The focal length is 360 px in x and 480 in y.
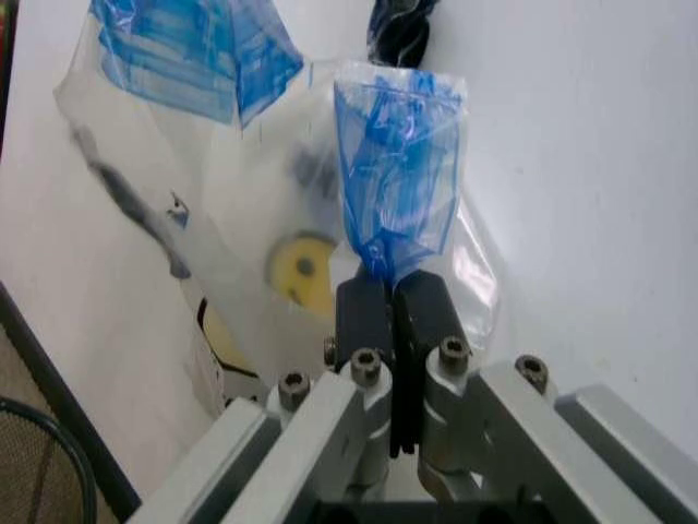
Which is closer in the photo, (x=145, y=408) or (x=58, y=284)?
(x=145, y=408)

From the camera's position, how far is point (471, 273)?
0.272 m

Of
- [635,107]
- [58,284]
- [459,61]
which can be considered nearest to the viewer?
[635,107]

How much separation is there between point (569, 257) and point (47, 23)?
843 millimetres

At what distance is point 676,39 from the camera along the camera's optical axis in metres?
0.233

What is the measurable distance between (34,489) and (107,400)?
12.9 cm

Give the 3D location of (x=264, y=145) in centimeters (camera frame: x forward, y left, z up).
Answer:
(38.7, 8.9, 9.5)

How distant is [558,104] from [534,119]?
0.057ft

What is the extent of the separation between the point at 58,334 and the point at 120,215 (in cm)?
24.7

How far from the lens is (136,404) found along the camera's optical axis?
0.515 meters

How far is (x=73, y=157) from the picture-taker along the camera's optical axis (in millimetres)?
589

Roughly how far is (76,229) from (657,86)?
0.749m

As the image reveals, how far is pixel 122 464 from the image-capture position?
0.535 m

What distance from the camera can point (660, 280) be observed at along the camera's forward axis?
23.8cm

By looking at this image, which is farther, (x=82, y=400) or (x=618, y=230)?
(x=82, y=400)

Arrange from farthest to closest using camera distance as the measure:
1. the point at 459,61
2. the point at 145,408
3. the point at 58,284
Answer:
the point at 58,284 > the point at 145,408 > the point at 459,61

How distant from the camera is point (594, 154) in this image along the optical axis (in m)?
0.254

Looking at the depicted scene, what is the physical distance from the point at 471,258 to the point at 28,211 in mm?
805

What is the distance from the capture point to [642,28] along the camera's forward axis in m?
0.241

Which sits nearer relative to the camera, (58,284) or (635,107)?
(635,107)

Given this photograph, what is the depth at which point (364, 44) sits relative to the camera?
337mm

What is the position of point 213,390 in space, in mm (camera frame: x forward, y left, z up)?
(427, 160, -116)

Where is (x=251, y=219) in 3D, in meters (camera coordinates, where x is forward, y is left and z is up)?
(0.393, 0.104, 0.035)
